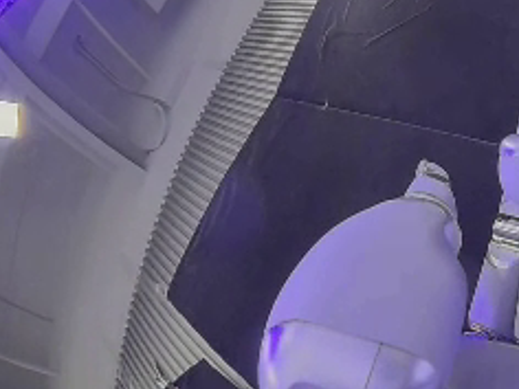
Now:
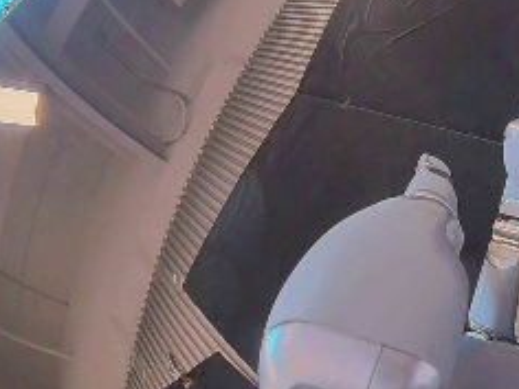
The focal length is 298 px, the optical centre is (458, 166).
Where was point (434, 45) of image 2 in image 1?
[411, 45]
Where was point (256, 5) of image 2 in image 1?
[234, 10]
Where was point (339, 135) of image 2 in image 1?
[319, 137]
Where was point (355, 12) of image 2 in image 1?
[333, 14]
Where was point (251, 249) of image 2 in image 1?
[234, 254]
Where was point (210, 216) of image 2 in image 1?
[191, 223]
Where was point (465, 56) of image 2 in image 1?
[441, 55]
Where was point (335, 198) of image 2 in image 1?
[316, 200]
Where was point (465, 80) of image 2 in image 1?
[441, 79]
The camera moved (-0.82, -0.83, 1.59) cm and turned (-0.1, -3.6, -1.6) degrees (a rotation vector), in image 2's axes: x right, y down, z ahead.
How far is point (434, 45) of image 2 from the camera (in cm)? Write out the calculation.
Match in image 1: (411, 45)
Lens distortion: too large to triangulate
Depth ≈ 96.0 cm
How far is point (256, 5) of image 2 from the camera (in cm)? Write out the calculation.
Match in image 1: (234, 10)
Lens distortion: too large to triangulate
Depth ≈ 142.3 cm
